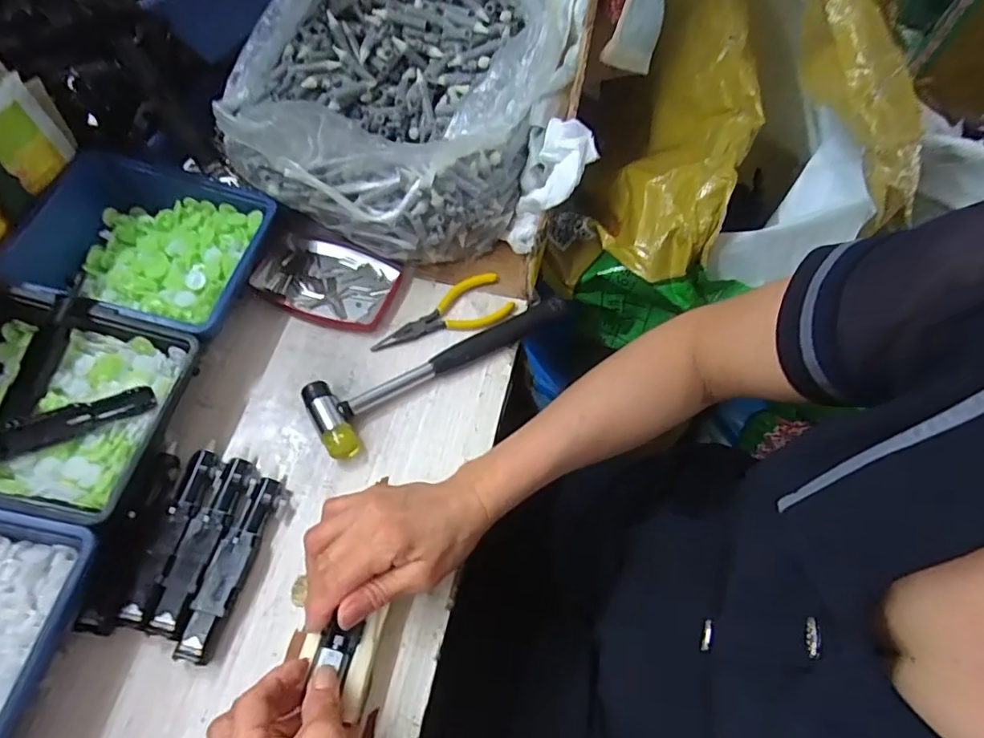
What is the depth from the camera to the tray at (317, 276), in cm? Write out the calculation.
Opposite edges: (263, 258), (388, 306)
Actual span across the view ≈ 12.1 cm
Span in pixels = √((388 - 263)² + (306 - 258)²) = 134 px
Focal length ≈ 550 px
Distance from the camera = focal length × actual span / span in pixels = 550 × 12.1 / 134 = 49.7 cm
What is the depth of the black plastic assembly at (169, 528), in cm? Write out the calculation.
Opposite edges: (211, 451), (127, 625)
Actual span across the view ≈ 13.5 cm
Span in pixels = √((211 - 127)² + (625 - 451)²) = 193 px
Distance from the camera = focal length × actual span / span in pixels = 550 × 13.5 / 193 = 38.5 cm
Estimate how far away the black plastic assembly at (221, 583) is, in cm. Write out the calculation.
Opposite edges: (271, 478), (187, 660)
Actual span across the view ≈ 13.8 cm
Span in pixels = √((271 - 187)² + (660 - 478)²) = 200 px
Distance from the camera = focal length × actual span / span in pixels = 550 × 13.8 / 200 = 38.0 cm
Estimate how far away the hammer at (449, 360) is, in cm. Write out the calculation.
Opposite edges: (304, 404), (572, 309)
Actual span across the view ≈ 23.8 cm
Span in pixels = √((572 - 304)² + (404 - 309)²) = 284 px
Distance from the camera = focal length × actual span / span in pixels = 550 × 23.8 / 284 = 46.1 cm
